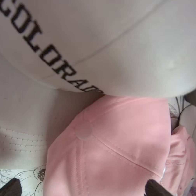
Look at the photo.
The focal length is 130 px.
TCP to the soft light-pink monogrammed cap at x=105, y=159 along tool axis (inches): 1.1
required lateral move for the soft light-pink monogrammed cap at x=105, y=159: right
